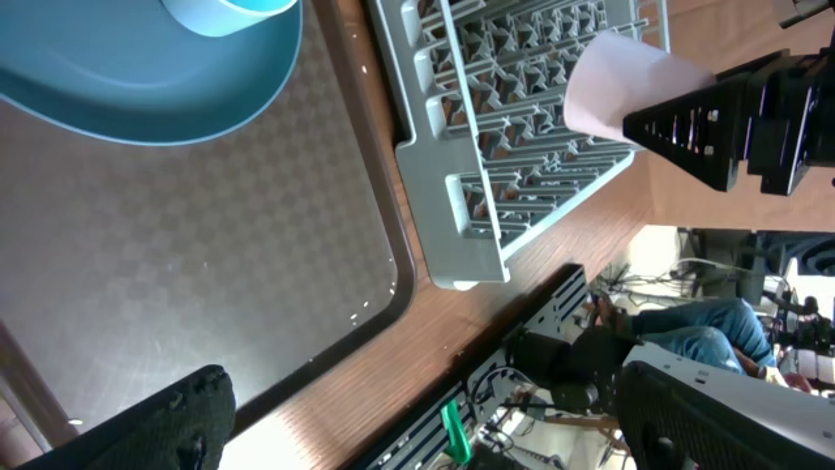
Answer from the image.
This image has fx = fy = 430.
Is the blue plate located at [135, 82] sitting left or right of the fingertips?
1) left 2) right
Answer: 1
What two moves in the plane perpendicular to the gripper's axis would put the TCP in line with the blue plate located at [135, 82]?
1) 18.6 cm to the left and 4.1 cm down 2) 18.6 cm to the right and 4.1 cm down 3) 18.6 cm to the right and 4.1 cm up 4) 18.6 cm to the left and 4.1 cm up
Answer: 4
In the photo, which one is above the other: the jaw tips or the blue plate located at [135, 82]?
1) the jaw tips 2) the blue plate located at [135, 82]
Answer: 2
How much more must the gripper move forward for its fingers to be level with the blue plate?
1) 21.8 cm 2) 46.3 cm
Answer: 1
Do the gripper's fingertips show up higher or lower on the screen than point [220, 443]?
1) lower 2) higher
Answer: 2
